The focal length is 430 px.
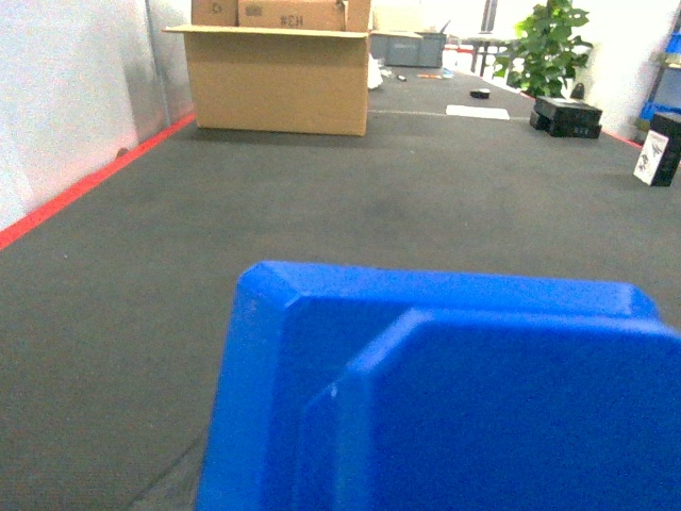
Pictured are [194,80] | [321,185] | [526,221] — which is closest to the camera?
[526,221]

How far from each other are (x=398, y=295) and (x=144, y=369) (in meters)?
0.391

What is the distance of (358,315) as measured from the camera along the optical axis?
0.068m

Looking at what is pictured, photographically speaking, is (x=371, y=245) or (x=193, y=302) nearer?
(x=193, y=302)

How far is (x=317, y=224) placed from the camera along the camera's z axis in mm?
683

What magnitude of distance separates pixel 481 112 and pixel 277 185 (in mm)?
1031

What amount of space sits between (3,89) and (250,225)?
1.338 feet

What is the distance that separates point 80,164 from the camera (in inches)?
32.14

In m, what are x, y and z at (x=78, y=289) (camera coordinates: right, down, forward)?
(-0.322, 0.026, 0.505)

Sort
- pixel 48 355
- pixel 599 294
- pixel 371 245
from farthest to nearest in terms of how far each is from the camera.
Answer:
pixel 371 245, pixel 48 355, pixel 599 294

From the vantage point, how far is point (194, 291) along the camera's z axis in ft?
1.671

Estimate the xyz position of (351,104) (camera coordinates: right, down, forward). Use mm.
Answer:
(2, -424, 1120)

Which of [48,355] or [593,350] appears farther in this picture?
[48,355]

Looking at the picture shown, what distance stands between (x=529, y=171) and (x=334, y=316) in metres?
1.010

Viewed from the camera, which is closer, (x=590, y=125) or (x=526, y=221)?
(x=526, y=221)

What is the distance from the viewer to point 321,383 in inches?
2.66

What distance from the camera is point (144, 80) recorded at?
3.476ft

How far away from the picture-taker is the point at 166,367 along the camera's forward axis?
40.0 cm

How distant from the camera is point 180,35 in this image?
1.283m

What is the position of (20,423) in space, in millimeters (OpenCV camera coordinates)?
(-264, 125, 342)

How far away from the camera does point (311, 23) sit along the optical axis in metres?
1.052

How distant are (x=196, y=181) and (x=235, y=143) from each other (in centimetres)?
27.2

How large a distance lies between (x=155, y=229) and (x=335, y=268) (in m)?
0.639
